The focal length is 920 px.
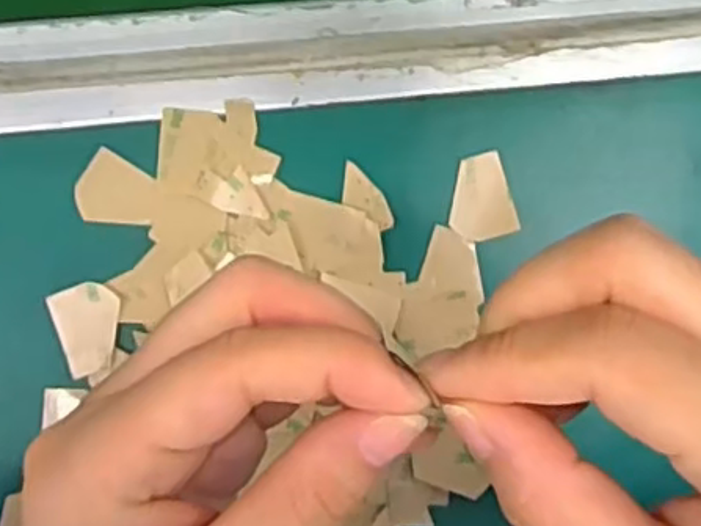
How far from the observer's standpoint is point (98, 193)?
0.320 m

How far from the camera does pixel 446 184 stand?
1.061 feet

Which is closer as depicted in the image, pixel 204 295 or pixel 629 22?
pixel 204 295

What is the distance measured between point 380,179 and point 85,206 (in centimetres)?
10.1

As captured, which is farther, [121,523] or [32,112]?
[32,112]

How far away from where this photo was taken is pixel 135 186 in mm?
320

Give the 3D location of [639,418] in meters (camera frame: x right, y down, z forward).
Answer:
(0.051, 0.028, 0.163)

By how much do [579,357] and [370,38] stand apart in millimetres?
186

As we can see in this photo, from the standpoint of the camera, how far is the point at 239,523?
0.192 meters

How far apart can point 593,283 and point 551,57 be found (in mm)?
170

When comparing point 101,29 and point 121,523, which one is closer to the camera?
point 121,523

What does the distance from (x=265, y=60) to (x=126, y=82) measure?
49 mm

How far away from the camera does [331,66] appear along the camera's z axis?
32.3 centimetres

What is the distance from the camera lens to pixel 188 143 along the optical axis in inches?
12.63

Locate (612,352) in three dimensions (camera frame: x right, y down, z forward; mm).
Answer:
(48, 16, 166)

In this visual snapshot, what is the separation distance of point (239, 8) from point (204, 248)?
8.5 cm

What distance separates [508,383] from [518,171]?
160mm

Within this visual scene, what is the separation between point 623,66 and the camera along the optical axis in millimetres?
326

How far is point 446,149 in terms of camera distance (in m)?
0.324

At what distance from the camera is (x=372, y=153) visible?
1.062ft

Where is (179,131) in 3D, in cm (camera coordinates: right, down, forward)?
(-5.9, -4.6, 32.1)
